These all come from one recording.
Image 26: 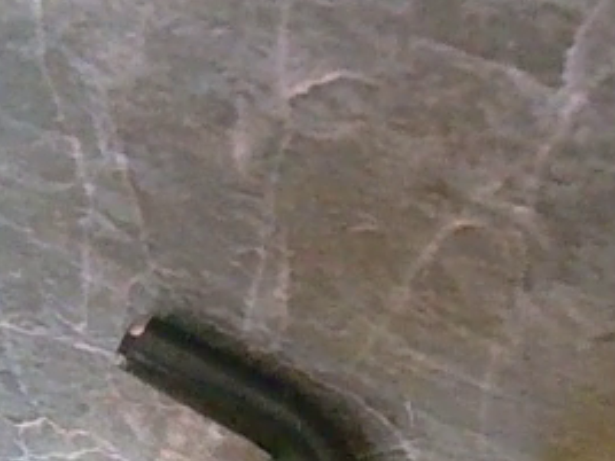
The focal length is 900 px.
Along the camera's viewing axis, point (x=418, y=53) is 7 cm out.
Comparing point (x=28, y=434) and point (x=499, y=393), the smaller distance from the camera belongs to point (x=499, y=393).
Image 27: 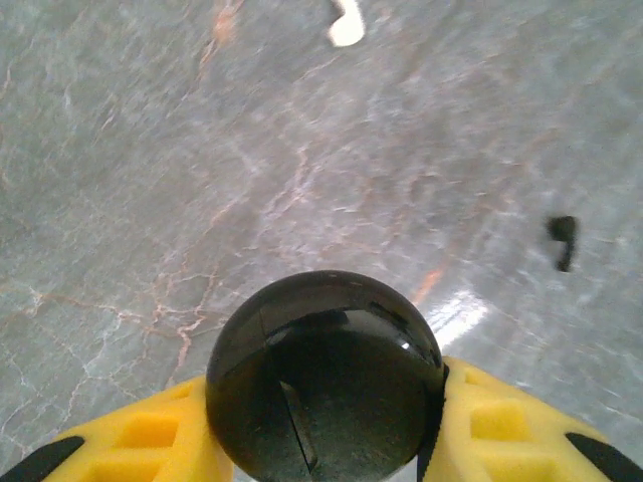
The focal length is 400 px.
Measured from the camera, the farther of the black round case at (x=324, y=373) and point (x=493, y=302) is point (x=493, y=302).
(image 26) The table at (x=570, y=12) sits 6 cm from the camera.
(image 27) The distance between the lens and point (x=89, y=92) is 18 cm.
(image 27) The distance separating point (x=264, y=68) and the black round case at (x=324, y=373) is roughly 17 cm.
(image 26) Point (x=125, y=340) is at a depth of 9 cm.
